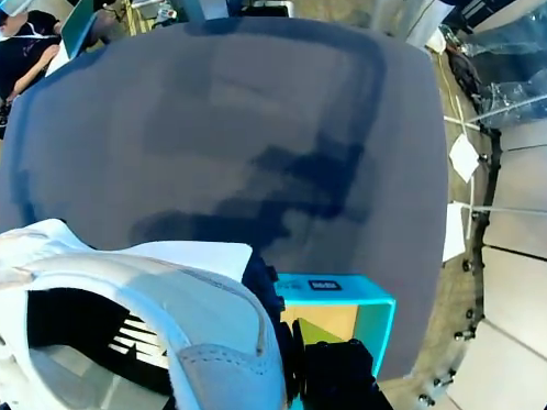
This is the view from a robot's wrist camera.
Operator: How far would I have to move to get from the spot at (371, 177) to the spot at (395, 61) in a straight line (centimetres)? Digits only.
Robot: 35.2
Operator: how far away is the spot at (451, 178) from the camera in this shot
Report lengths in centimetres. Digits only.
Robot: 126.5
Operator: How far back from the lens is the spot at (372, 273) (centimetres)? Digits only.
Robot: 46.1
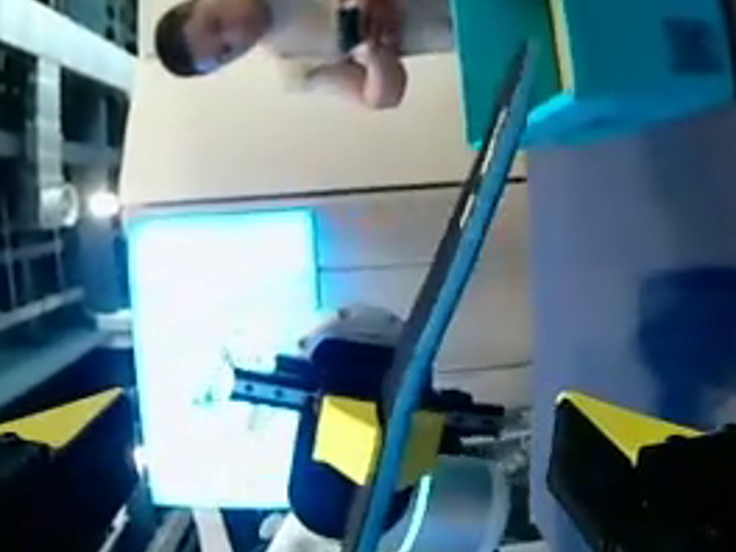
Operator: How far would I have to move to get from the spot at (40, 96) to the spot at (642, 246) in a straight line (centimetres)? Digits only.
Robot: 539.5
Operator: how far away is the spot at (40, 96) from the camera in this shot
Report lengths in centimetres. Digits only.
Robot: 456.3
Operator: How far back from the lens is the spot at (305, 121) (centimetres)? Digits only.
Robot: 204.8
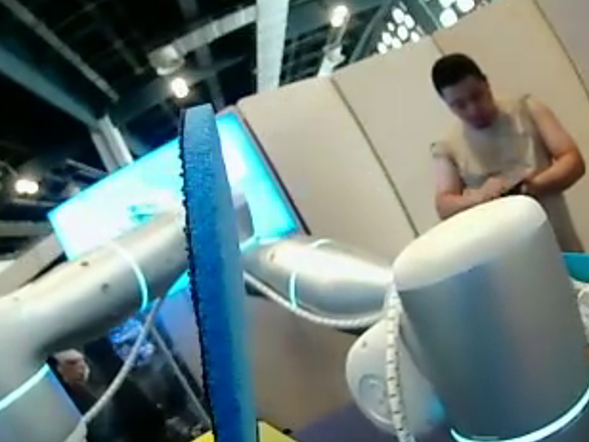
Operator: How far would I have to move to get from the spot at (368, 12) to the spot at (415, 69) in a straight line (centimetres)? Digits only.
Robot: 400.7
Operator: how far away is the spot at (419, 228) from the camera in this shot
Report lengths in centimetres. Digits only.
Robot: 236.0
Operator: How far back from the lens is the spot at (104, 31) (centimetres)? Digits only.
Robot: 425.1
